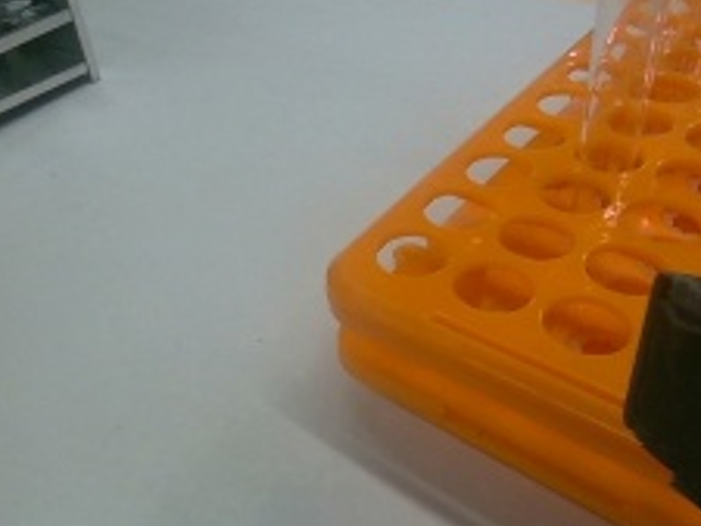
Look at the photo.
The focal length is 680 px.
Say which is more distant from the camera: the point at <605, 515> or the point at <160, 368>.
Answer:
point at <160, 368>
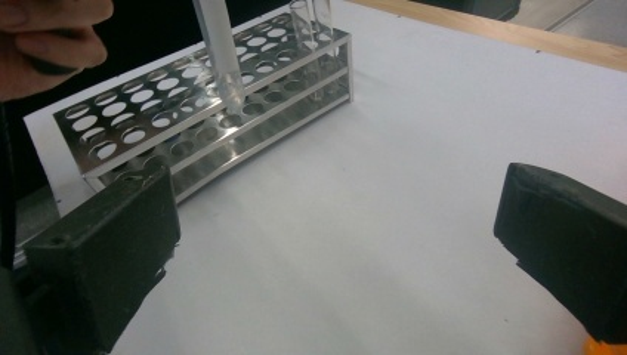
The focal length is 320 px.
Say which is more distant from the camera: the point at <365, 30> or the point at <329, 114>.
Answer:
point at <365, 30>
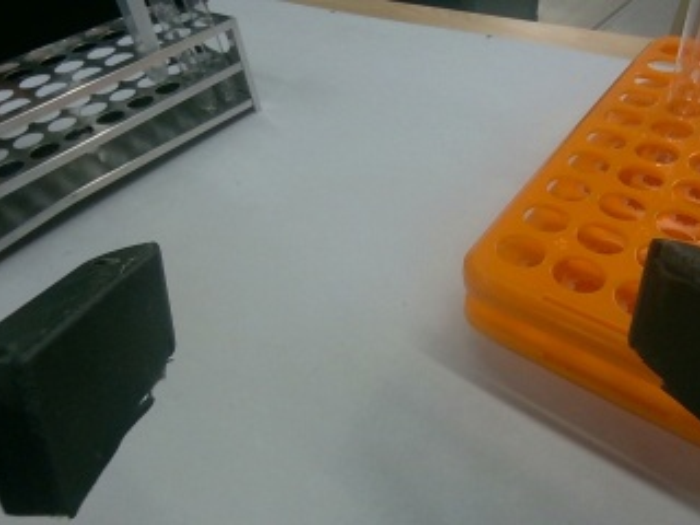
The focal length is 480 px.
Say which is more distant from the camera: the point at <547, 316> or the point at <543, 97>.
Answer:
point at <543, 97>
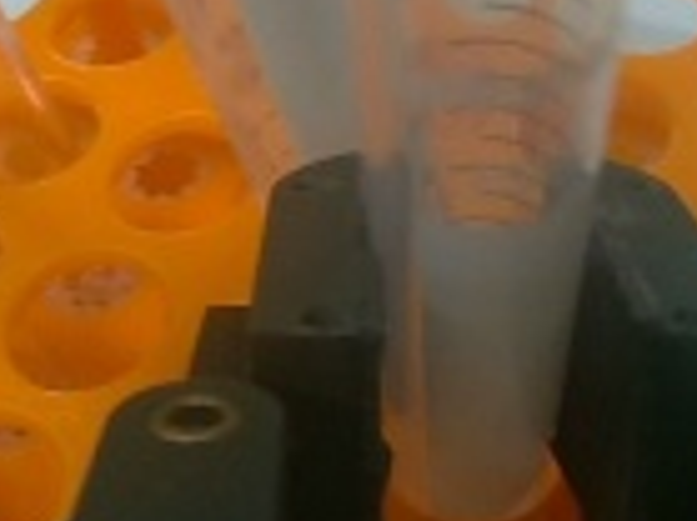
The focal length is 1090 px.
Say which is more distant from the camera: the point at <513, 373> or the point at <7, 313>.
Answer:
point at <7, 313>
